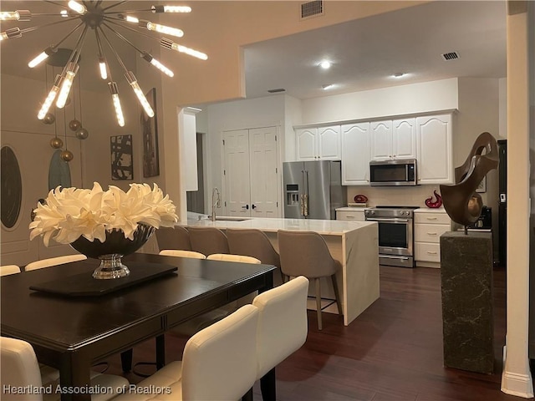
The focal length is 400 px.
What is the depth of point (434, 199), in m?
6.21
